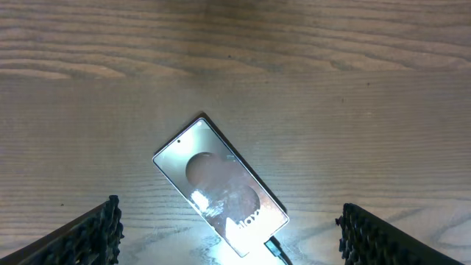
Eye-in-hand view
the phone located at (200, 164) left/right of gripper: left
the phone located at (200, 164) forward distance from tips along the gripper's axis (centimeters): 15.8
